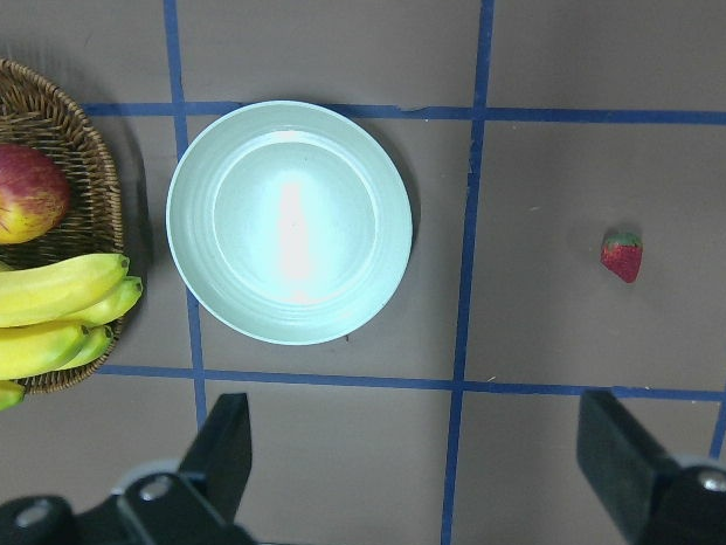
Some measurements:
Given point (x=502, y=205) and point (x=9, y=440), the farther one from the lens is point (x=9, y=440).
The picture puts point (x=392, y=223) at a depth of 43.9 centimetres.
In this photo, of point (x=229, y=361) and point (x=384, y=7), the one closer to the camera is point (x=384, y=7).
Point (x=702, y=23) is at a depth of 39.3 centimetres.
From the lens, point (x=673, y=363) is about 47.3 centimetres away.
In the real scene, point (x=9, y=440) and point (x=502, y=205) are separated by 52.5 centimetres, point to point.
